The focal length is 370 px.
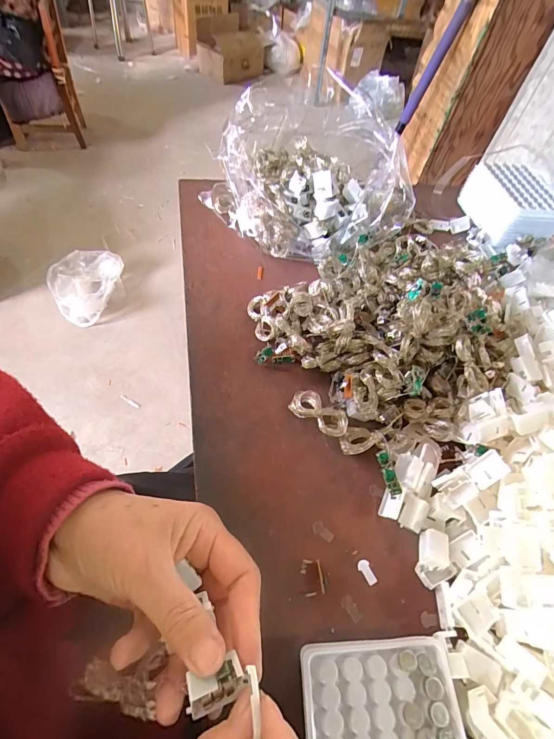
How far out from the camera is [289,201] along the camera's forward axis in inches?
17.23

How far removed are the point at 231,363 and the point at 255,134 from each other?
299 millimetres

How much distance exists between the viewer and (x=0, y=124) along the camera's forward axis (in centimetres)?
169.7

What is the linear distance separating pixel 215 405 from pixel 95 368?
1.007 metres

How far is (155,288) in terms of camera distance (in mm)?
1433

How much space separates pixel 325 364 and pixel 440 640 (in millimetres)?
231

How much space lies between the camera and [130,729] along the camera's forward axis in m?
0.270

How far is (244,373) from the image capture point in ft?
1.215

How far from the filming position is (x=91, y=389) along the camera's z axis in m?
1.161

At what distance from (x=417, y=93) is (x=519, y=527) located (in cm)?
120.4

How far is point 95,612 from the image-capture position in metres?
0.302

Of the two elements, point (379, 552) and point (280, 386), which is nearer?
point (379, 552)

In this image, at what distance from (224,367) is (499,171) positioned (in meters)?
0.529

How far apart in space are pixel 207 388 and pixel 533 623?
29.7 cm

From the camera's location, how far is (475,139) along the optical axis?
1083 millimetres

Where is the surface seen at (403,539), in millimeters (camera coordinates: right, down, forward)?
(102, 137, 297)

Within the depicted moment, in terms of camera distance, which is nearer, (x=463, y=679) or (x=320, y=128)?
(x=463, y=679)

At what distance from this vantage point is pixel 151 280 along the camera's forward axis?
1454mm

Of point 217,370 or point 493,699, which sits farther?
point 217,370

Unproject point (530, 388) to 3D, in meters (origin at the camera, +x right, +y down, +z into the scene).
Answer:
(0.230, 0.017, 0.335)

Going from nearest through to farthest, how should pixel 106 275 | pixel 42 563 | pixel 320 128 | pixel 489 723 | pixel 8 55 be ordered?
pixel 42 563
pixel 489 723
pixel 320 128
pixel 106 275
pixel 8 55

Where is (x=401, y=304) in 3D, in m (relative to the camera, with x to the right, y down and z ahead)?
(0.122, -0.064, 0.361)

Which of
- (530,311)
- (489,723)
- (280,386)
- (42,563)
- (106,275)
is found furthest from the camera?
(106,275)
